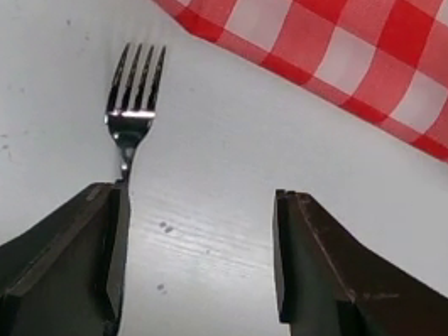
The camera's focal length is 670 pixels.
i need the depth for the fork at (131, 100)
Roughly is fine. about 356 mm
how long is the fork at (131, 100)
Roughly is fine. about 65 mm
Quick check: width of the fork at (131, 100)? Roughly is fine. about 25 mm
